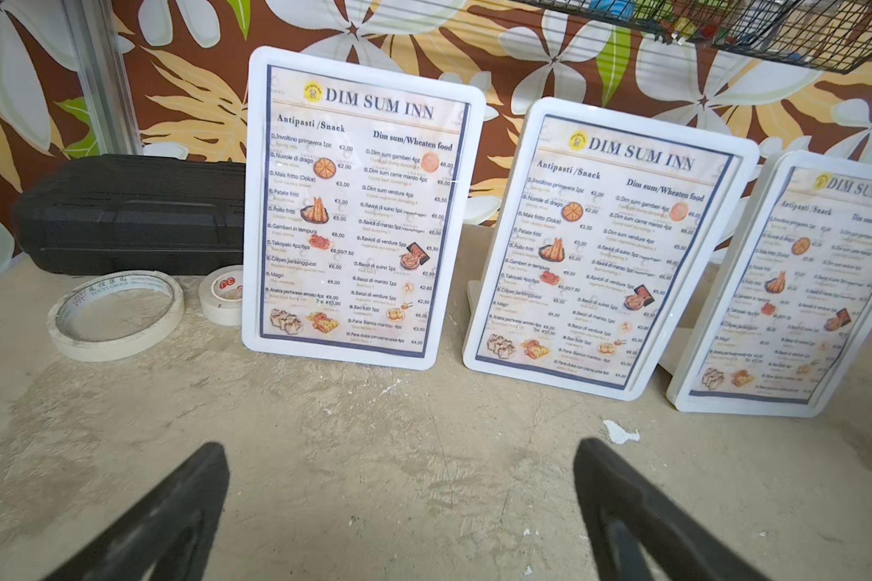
The small tape roll near (222,298) sideways from the fingers: how far (cm)?
16.4 cm left
What's the z-distance of the black case near (129,213) from the camera (cm)?
31.9 cm
Determine whether the big tape roll near (118,314) is within 19 cm of the end-effector fingertips.
No
If the hand keeps moving straight where it points, how far until the fingertips are level with the small tape roll near (222,298) (cm)?
21.0 cm
Is the target, the black case near (129,213), left or right of where the fingers are?
Left
